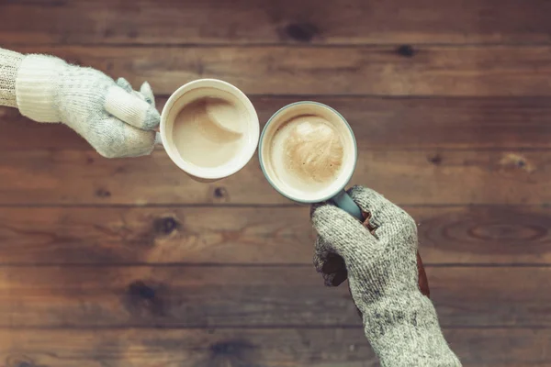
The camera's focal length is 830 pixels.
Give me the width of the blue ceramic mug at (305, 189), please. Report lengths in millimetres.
Somewhere near 87 millimetres.
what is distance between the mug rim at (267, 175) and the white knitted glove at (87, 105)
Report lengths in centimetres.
Roughly 19 centimetres in a straight line.
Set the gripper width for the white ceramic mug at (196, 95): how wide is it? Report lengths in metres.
Looks like 0.09 metres.
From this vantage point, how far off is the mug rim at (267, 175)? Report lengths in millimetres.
Looks like 736 millimetres.
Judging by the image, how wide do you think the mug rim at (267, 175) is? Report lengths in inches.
4 inches wide.
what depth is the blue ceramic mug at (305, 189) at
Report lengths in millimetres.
745 millimetres or so.
